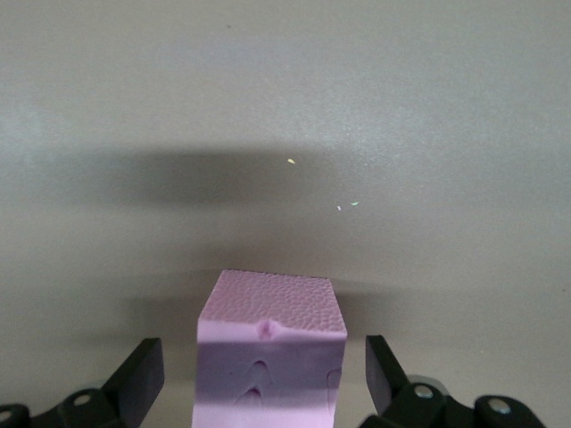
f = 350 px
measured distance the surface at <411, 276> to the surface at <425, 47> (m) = 0.123
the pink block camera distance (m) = 0.141
